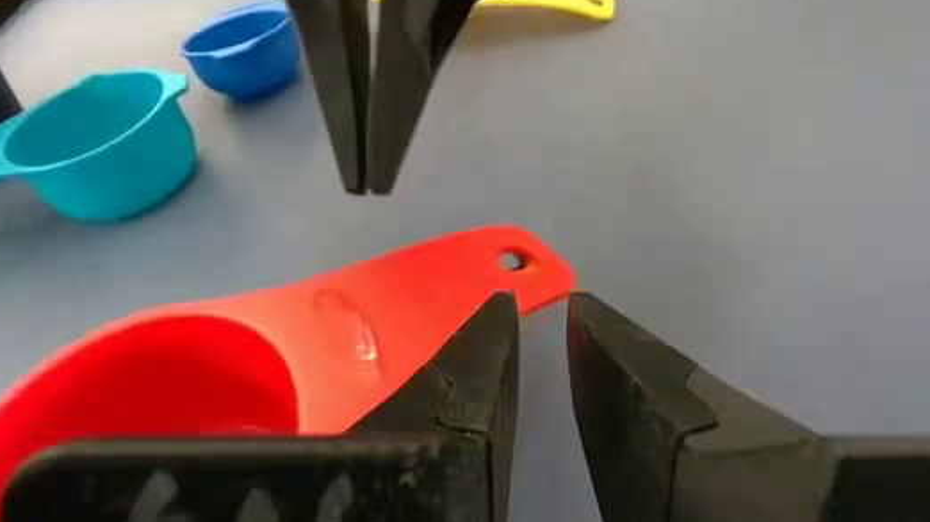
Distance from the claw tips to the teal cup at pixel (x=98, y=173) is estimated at 20.6 cm.
